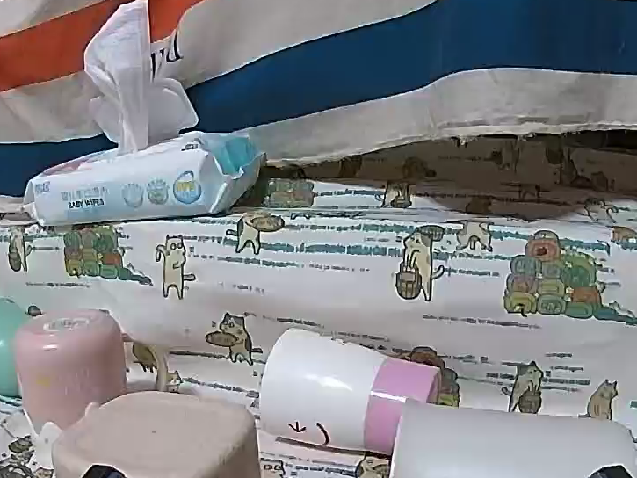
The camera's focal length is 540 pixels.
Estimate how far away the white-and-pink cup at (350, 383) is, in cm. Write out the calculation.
True size ≈ 6.8 cm
Edge pixels: (334, 447), (360, 345)
Size in pixels = √((360 − 334)² + (447 − 345)²) = 105 px
Depth = focal length × true size ÷ size in pixels = 540 × 6.8 ÷ 105 = 35.0 cm
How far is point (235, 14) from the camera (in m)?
0.42
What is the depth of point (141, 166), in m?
0.41
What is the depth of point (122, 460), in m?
0.15
